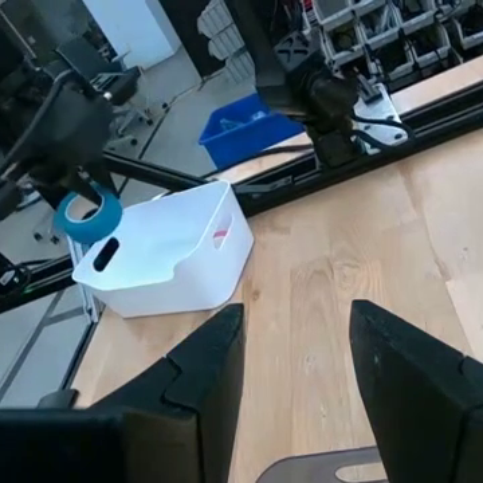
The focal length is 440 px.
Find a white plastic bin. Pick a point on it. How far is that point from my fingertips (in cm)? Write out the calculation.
Where the fingertips would meet: pixel (296, 319), depth ≈ 10.9 cm
White plastic bin: pixel (196, 215), depth ≈ 55.1 cm
Forward = object depth − fingertip depth = 55.1 − 10.9 = 44.2 cm
Right of the fingertips ≈ -8.3 cm
Down from the fingertips ≈ -5.6 cm
Total distance = √(forward² + right² + down²) = √(44.2² + (-8.3)² + (-5.6)²) = 45.3 cm
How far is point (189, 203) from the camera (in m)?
0.548
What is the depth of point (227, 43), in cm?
255.8
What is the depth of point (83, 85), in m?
0.361
